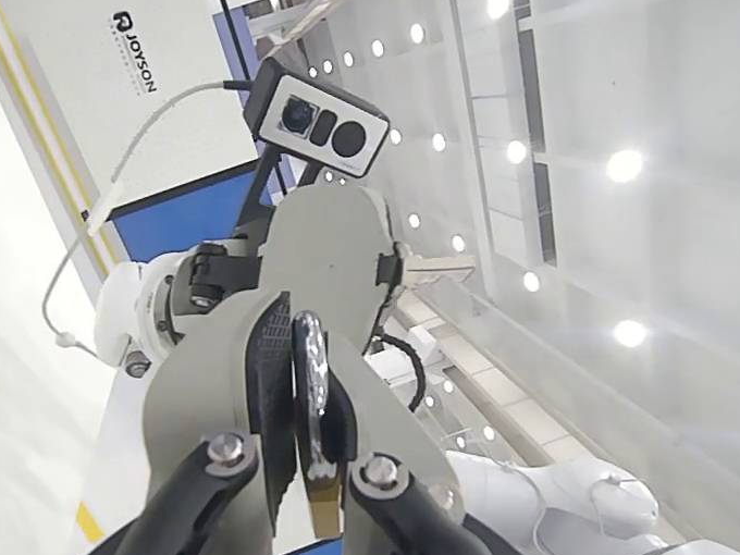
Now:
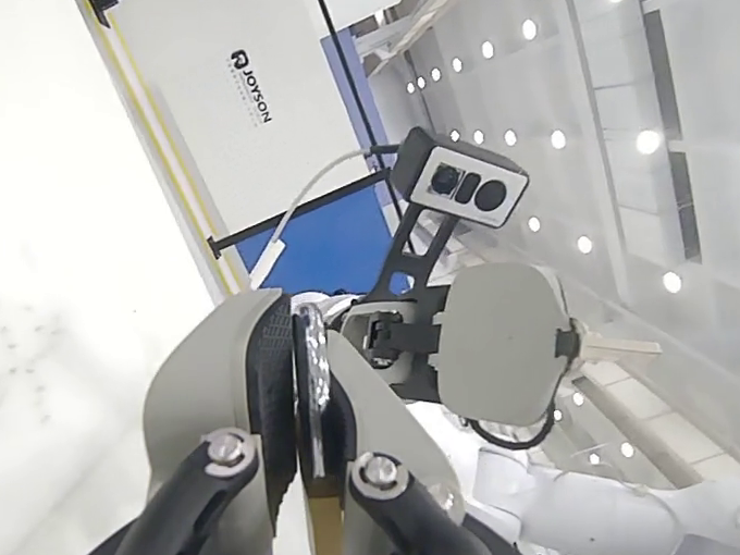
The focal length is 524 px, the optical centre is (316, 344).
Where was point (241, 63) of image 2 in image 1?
[124, 26]
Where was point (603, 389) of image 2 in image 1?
[470, 377]
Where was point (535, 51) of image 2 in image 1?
[422, 55]
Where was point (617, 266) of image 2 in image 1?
[485, 265]
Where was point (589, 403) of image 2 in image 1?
[457, 390]
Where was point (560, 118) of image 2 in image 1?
[441, 122]
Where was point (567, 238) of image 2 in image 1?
[443, 236]
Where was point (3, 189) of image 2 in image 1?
out of view
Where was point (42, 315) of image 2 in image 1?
out of view
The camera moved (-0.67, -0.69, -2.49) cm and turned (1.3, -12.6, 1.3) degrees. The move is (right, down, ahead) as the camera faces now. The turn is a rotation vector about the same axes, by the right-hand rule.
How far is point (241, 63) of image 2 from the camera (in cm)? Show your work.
Same point in image 1: (124, 26)
Lens distortion: too large to triangulate
Depth: about 279.0 cm
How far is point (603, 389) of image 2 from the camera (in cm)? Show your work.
Same point in image 1: (470, 377)
Lens distortion: small
Corrected for the turn = (470, 377) rotated by (-1.3, 12.6, -1.3) degrees = (608, 388)
Disparity in x = 608 - 603 = 5 px, too small to triangulate
Depth: about 629.1 cm
